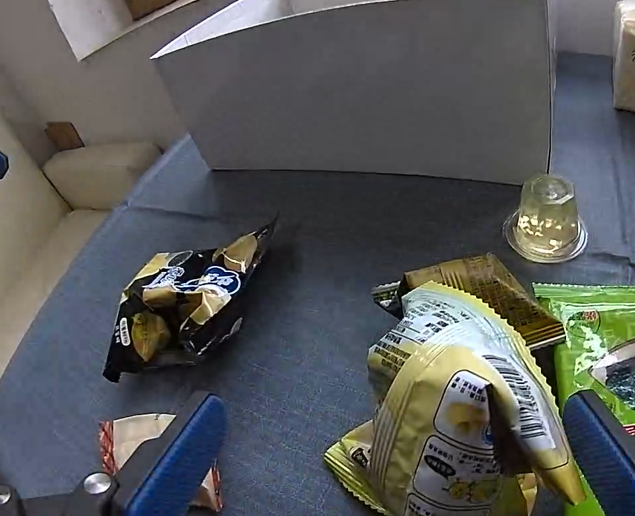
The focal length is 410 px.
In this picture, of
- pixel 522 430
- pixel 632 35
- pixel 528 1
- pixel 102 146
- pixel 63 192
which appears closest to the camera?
pixel 522 430

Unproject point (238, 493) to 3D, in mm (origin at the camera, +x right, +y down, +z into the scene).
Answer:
(-40, 105, 162)

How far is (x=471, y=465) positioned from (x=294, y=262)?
0.570 ft

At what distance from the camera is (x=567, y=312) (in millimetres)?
144

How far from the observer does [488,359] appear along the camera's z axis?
0.304ft

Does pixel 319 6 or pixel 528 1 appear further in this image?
pixel 319 6

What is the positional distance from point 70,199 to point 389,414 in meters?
1.363

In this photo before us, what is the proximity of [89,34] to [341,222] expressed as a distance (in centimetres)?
90.9

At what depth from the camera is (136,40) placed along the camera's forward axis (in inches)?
24.59

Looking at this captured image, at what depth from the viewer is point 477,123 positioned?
0.206 metres

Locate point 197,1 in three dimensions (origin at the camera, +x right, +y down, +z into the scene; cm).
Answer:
(-19.6, -38.0, 50.8)

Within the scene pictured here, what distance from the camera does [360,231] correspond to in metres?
0.243

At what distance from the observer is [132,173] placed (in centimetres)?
82.2

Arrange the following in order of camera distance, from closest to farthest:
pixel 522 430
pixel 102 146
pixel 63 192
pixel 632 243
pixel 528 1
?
pixel 522 430
pixel 528 1
pixel 632 243
pixel 102 146
pixel 63 192

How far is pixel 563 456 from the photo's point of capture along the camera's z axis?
0.247 ft

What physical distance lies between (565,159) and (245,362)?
0.232 m

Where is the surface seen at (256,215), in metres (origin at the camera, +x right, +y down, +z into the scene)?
(-0.044, -0.031, 0.290)

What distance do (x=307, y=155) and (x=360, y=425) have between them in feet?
0.638

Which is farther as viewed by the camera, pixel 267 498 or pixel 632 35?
pixel 632 35

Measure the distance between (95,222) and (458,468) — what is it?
44.87 inches

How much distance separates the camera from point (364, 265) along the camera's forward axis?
224 mm

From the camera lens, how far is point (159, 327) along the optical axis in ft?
0.695

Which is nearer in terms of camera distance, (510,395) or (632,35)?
(510,395)
